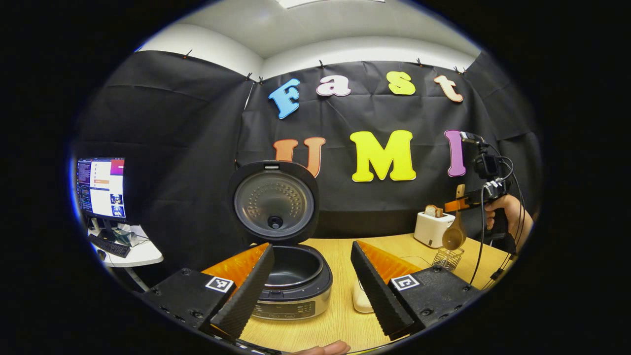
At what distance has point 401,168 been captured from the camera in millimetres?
698

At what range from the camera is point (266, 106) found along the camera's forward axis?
3.213ft

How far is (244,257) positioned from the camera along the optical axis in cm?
10.4

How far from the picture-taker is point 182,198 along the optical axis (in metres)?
0.613

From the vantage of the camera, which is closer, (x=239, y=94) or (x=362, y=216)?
(x=362, y=216)

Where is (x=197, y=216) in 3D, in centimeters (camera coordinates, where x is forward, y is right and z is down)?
(67.8, -65.9, 24.1)

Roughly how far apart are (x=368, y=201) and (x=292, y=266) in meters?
0.534

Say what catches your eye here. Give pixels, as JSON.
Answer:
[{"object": "wire chopstick holder", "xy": [447, 258]}]

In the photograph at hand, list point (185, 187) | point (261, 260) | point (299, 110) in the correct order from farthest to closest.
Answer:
point (299, 110), point (185, 187), point (261, 260)

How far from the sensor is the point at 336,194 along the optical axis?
79.3 centimetres

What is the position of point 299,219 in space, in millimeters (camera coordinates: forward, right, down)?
(376, -37, 116)

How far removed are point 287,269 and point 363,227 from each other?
523 millimetres

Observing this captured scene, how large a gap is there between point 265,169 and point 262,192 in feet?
0.222

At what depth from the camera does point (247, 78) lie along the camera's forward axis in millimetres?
953

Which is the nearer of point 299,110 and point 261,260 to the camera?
point 261,260

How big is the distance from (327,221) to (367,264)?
0.730 meters

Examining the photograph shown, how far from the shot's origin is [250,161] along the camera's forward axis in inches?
36.19

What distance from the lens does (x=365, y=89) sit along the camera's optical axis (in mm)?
759
